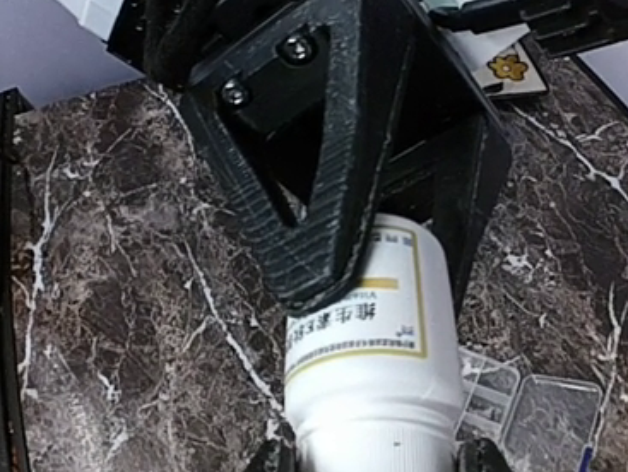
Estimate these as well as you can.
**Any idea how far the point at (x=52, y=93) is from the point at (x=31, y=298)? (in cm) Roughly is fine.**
The segment joining the point at (x=52, y=93) and the point at (x=31, y=298) has a length of 34 cm.

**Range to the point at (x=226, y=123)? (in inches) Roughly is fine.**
From the viewpoint of this photo, the point at (x=226, y=123) is 6 in away.

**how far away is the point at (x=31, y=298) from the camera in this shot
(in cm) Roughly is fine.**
From the viewpoint of this photo, the point at (x=31, y=298) is 51 cm away.

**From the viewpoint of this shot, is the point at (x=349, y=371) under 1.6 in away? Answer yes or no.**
no

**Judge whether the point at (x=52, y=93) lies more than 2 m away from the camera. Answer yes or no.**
no

